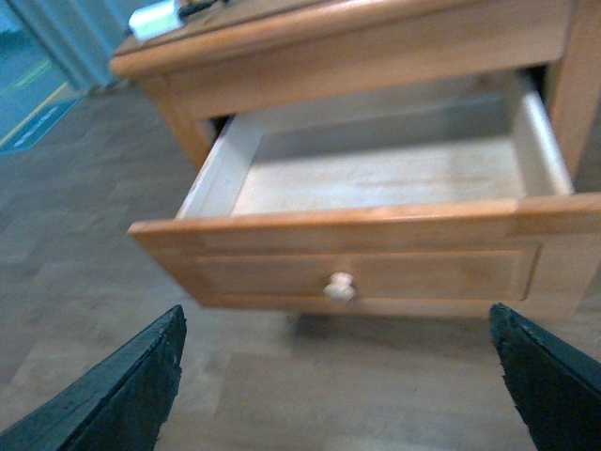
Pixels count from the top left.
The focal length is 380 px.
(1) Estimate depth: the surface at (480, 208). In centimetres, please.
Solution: That's 24.0 cm.
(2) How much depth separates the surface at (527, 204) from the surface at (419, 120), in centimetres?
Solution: Roughly 24.9 cm farther from the camera.
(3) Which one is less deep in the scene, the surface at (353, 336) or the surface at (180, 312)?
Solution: It's the surface at (180, 312).
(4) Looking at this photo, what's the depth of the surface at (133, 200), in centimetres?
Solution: The camera is 118.9 cm from the surface at (133, 200).
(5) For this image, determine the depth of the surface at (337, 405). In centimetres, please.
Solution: 58.7 cm or so.
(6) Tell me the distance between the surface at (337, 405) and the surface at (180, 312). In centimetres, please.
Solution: 56.0 cm or so.
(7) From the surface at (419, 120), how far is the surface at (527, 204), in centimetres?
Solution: The distance is about 27.8 cm.
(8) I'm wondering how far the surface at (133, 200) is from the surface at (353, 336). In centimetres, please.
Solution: About 87.0 cm, straight-line.
